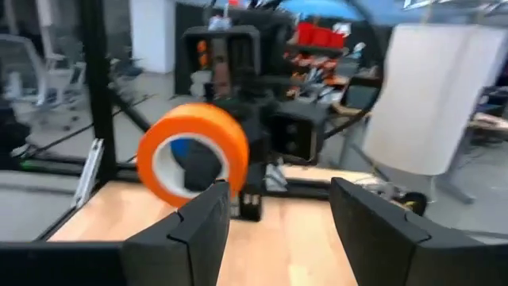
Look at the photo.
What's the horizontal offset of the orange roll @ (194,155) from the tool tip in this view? 0.050 m left.
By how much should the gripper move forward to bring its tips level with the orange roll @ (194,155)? 0.060 m.
